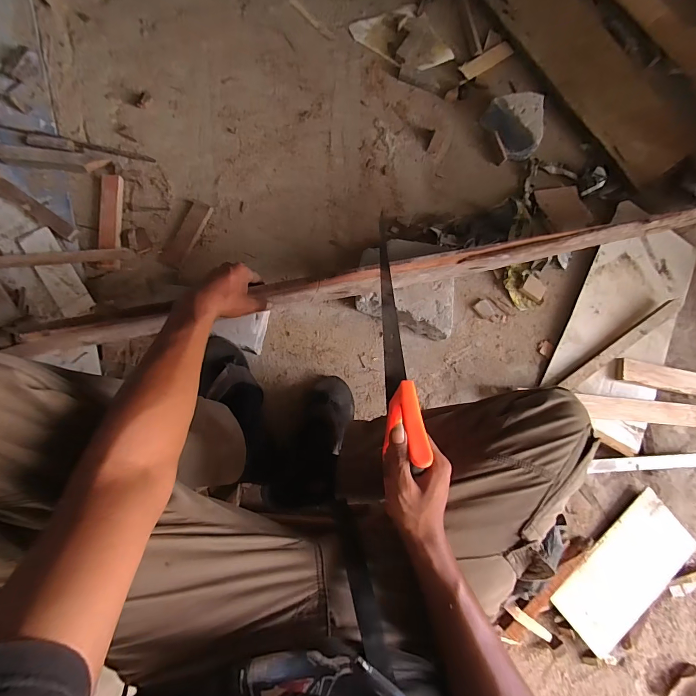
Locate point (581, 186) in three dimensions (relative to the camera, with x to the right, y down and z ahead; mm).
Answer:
(570, -395, 871)

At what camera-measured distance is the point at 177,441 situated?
0.35 metres

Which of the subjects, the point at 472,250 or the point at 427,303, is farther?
the point at 427,303

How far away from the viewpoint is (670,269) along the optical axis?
884 millimetres

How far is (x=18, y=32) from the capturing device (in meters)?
0.76

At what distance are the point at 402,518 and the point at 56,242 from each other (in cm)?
80.5

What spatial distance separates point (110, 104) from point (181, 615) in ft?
3.12

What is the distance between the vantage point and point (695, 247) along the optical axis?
91.2 cm

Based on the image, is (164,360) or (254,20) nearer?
(164,360)

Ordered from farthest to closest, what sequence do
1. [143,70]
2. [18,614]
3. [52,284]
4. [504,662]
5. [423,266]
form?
[143,70]
[52,284]
[423,266]
[504,662]
[18,614]

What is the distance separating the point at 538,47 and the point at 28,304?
130.8 cm

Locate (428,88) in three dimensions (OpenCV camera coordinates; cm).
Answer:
(19.5, -62.5, 86.0)

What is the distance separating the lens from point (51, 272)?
69.3 centimetres

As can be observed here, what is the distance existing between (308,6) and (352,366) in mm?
880

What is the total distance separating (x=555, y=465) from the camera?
470 mm

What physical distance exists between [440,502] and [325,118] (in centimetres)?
84.6

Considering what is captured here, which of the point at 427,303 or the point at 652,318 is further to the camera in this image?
the point at 652,318

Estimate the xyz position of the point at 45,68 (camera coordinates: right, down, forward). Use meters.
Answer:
(-0.635, -0.588, 0.750)

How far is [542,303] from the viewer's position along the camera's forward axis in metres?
0.83

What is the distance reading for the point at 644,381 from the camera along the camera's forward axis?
2.632ft

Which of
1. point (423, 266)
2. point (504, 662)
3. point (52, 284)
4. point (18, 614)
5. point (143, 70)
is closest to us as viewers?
point (18, 614)

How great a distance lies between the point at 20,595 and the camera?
0.653 feet

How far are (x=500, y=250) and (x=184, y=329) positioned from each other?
0.54 m
